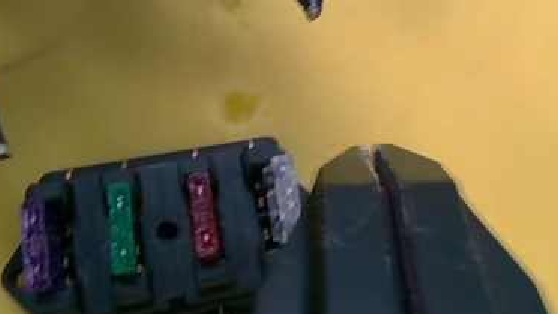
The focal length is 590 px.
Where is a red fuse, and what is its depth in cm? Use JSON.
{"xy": [206, 236], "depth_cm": 13.9}
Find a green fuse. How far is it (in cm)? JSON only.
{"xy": [119, 191], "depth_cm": 13.8}
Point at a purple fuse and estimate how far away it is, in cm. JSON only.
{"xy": [42, 274], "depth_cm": 12.8}
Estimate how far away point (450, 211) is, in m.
0.07
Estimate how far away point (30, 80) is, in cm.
17.2
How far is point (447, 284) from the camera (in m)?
0.07
